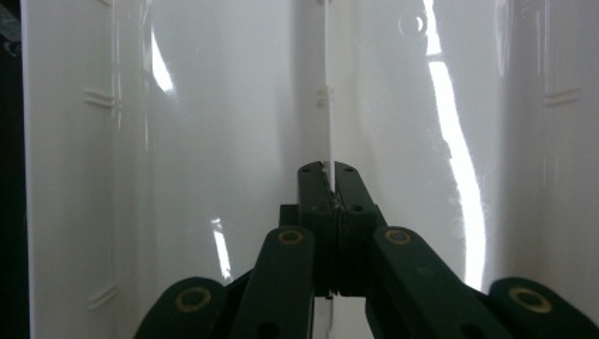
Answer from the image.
Camera-to-lid at (x=212, y=141) range? In cm, please. Roughly is fine.
18 cm
does the camera sit more than 10 cm from the surface at (x=238, y=197)
Write 1 for yes and 0 for no.
1
So is the surface at (x=483, y=154) further from the camera than 40 cm, would you say? Write 1 for yes and 0 for no.
0
From the camera, how far is the surface at (x=469, y=125)? In cm, please. Roughly is fine.
18 cm
Could you work out the distance between the surface at (x=483, y=154) and the lid at (x=212, y=141)? In cm, please. Roughly is fine.
16 cm
So how far is the surface at (x=191, y=266) from the surface at (x=359, y=82)? In cm, please. Roughly is fine.
15 cm
Estimate the camera's range to the surface at (x=359, y=82). In cm, please. Roughly is fine.
18 cm
is the surface at (x=279, y=55) closer than 10 cm to the camera
Write 1 for yes and 0 for no.
0
